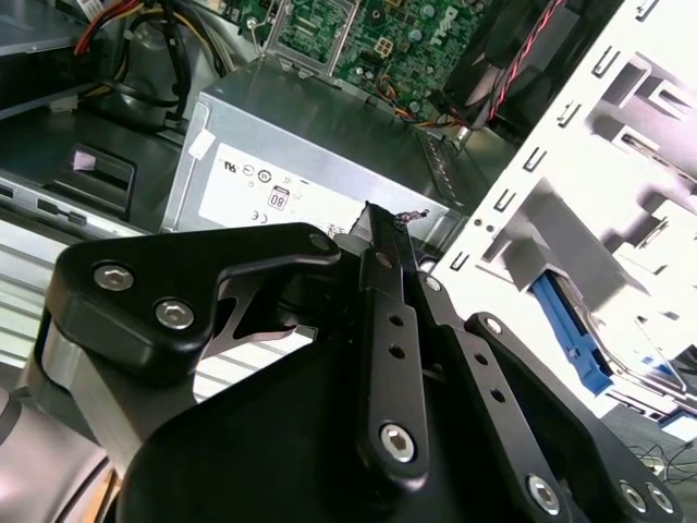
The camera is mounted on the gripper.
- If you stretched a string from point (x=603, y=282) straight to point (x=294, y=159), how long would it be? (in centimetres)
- 20.7 cm.
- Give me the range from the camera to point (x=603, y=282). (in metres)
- 0.270 m.
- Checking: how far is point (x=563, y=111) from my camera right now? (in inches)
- 6.9 in.
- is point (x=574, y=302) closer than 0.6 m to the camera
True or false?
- True.
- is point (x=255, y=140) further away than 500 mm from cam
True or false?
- False.
